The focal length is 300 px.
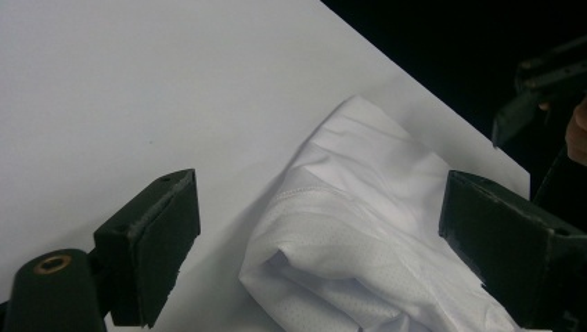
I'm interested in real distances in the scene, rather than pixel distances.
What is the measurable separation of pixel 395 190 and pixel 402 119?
0.392 ft

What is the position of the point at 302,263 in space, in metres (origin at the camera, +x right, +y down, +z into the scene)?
(0.003, 0.035, 0.107)

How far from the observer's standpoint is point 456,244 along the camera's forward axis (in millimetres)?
87

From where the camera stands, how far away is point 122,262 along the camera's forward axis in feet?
0.203

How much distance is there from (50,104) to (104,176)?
0.047m

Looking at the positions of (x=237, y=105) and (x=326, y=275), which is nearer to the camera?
(x=326, y=275)

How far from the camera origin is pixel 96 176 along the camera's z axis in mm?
132

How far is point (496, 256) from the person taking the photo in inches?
2.90

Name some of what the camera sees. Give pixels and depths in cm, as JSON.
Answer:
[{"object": "cloth", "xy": [360, 228], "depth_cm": 13.8}]

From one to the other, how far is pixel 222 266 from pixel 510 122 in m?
0.205

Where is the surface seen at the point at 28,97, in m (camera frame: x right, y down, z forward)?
(-0.124, -0.032, 0.139)

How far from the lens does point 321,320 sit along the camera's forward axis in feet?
0.422

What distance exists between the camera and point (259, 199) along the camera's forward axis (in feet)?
0.546

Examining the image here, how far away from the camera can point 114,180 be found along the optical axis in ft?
0.441

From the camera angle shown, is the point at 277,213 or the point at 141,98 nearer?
the point at 277,213

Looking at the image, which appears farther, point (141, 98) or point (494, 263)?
point (141, 98)

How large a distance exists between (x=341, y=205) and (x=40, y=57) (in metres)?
0.173

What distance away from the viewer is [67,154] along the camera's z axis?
0.131m
